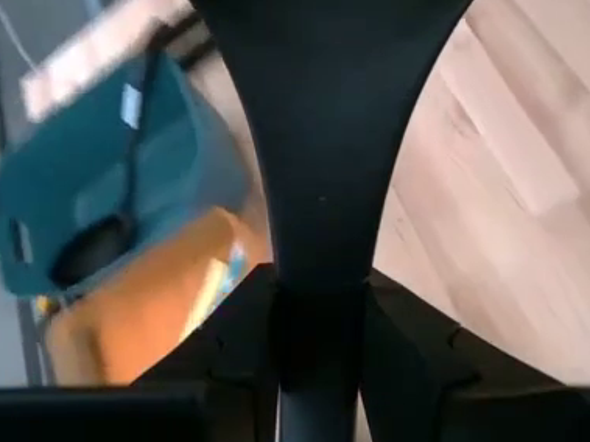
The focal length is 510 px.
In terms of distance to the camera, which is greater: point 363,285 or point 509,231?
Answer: point 509,231
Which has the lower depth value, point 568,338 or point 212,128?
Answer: point 568,338
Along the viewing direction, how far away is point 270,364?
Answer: 7.7 cm
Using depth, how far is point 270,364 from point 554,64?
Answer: 47.4 cm
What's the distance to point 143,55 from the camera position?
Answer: 47.8 cm
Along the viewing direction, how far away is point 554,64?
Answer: 45.5 cm
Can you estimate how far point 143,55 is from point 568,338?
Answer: 44.6 cm
